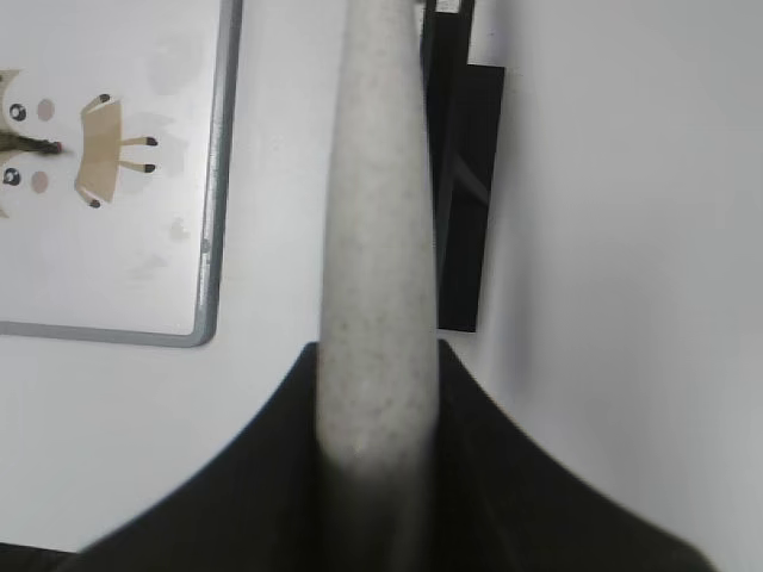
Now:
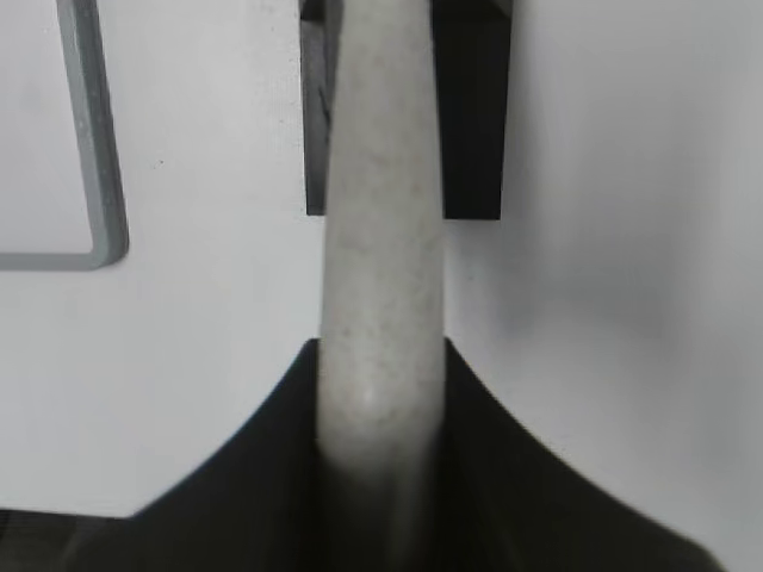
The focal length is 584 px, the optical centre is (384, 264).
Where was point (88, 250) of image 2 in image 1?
[188, 333]
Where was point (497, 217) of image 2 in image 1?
[473, 330]
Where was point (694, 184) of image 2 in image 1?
[604, 318]
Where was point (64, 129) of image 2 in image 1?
[192, 249]
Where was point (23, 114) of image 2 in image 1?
[166, 238]
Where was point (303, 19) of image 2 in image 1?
hidden
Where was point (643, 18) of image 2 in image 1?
[567, 213]
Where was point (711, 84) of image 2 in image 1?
[610, 255]
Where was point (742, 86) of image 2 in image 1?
[630, 258]
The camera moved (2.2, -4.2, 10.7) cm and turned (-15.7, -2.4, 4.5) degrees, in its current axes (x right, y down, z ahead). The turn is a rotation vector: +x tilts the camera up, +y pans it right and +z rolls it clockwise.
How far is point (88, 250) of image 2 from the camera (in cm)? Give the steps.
Match in image 1: (188, 333)
Lens distortion: small
With the camera's turn undone = (188, 333) rotated by (15.7, 2.4, -4.5) degrees = (214, 186)
Disparity in x = 214 - 88 = 126 px
Pixels from centre = 214 - 384 = -170 px
Depth = (focal length * move right - pixels from centre * move ahead) / disparity = (584 * 2.2 - (-170) * 10.7) / 126 = (1284.8 - (-1819)) / 126 = 3103.8 / 126 = 24.6 cm
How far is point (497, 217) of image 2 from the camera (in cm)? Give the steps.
Match in image 1: (473, 330)
Lens distortion: small
With the camera's turn undone = (473, 330) rotated by (15.7, 2.4, -4.5) degrees = (498, 161)
Disparity in y = 161 - 217 = -56 px
Pixels from centre = 161 - 264 = -103 px
Depth = (focal length * move down - pixels from centre * move ahead) / disparity = (584 * (-4.2) - (-103) * 10.7) / (-56) = (-2452.8 - (-1102.1)) / (-56) = -1350.7 / (-56) = 24.1 cm
